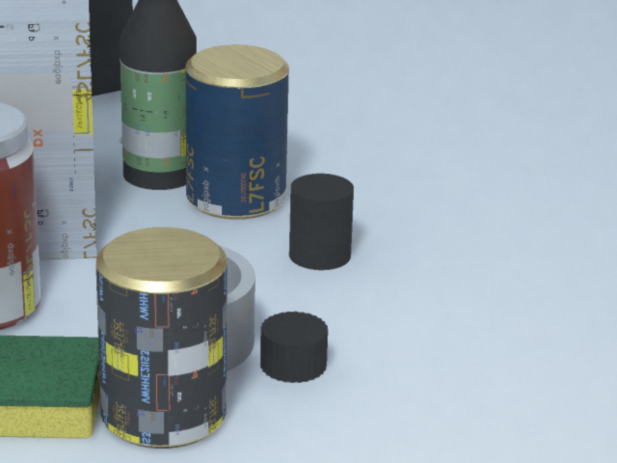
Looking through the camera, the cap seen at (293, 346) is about 1059 millimeters away.
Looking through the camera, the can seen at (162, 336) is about 965 millimeters away.
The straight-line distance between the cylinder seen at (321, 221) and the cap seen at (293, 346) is 147 millimeters.
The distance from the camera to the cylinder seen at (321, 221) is 1182 millimeters.
